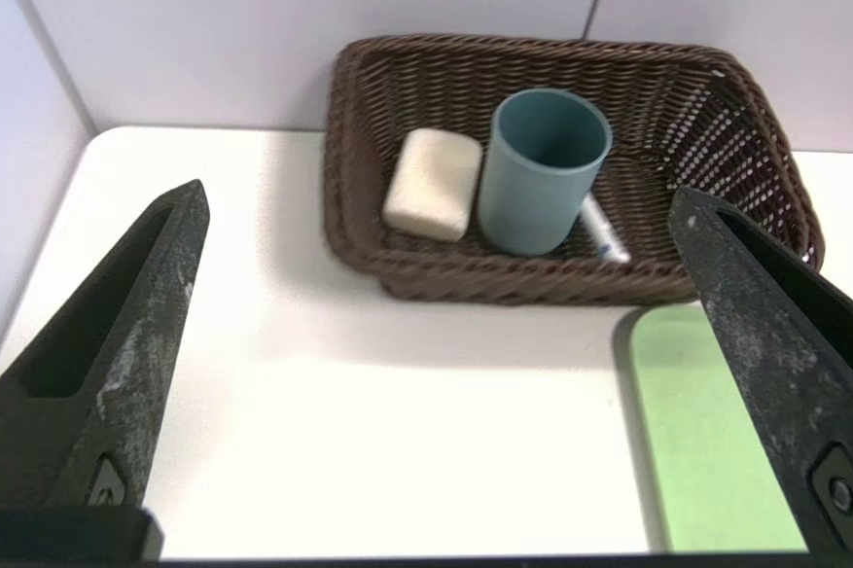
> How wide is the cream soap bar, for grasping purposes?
6.1 cm
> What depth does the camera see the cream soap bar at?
The depth is 46.2 cm.
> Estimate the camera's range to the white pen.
Depth: 48.5 cm.
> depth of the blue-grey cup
Close to 39.3 cm.
